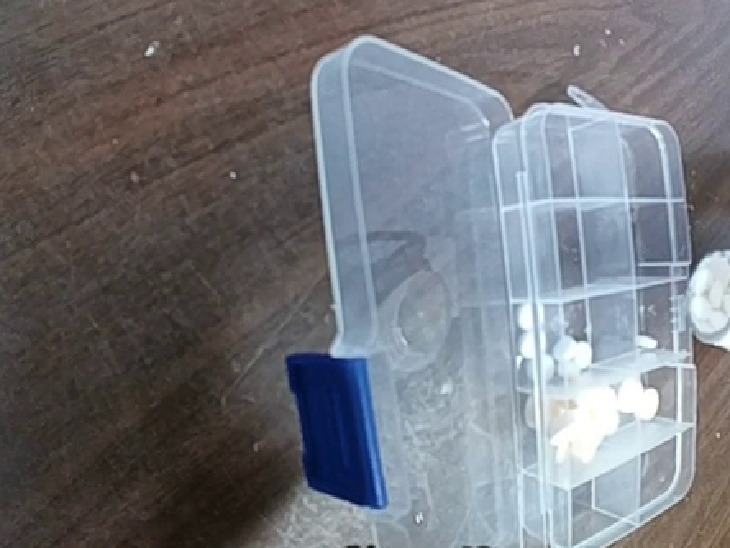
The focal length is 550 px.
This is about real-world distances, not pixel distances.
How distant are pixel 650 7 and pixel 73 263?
0.22 m

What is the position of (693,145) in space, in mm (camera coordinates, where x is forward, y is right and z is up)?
(192, 131, 53)

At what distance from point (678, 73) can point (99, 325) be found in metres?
0.22

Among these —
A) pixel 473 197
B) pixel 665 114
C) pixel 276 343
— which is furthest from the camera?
pixel 665 114

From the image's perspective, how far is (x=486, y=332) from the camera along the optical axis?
14.5 cm

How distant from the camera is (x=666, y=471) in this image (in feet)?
0.53

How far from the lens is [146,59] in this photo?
10.8cm

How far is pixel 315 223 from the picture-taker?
0.12 m

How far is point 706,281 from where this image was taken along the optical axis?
0.430ft

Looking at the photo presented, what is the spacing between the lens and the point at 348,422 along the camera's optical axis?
0.09 m

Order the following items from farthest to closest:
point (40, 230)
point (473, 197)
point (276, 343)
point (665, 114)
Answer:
point (665, 114) → point (473, 197) → point (276, 343) → point (40, 230)

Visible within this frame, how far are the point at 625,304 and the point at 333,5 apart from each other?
0.419ft

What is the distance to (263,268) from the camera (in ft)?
0.39

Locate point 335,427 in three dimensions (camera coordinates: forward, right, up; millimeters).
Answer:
(88, -5, -25)

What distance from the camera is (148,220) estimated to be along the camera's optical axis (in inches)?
4.27

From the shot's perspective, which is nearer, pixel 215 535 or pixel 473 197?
pixel 215 535

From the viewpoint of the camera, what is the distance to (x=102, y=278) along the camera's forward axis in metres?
0.10

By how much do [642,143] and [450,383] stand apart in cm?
10.4

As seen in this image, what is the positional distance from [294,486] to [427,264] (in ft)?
0.20

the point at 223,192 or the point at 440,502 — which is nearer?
the point at 223,192

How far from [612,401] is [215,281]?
0.12 metres

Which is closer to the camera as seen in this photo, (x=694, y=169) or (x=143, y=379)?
(x=143, y=379)

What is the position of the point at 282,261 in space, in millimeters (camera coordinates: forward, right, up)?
(121, -18, 3)
